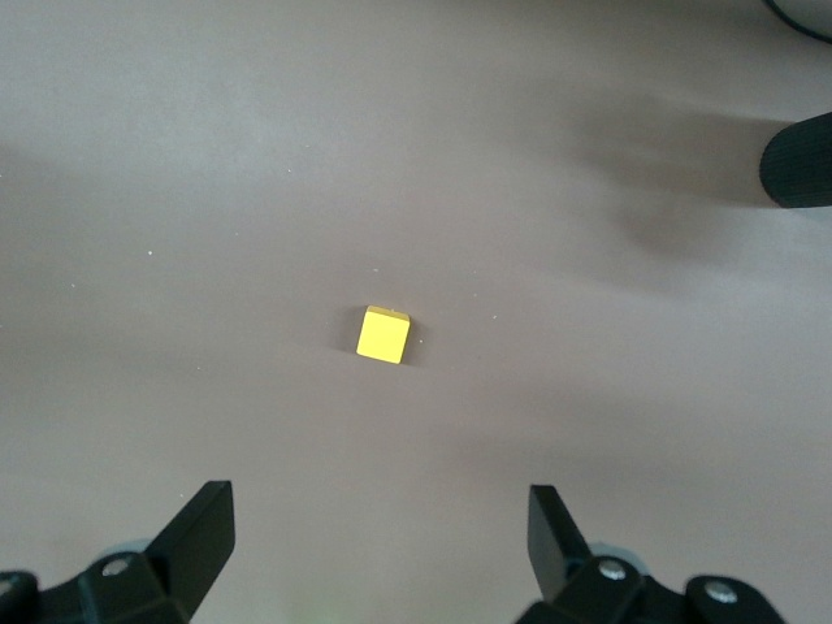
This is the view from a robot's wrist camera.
Query: Quick check: width of the yellow block, in millimeters? Leave out the unit.
Result: 49
Query: What's the camera's distance to the yellow block, in millimeters? Leave out the unit.
Result: 553
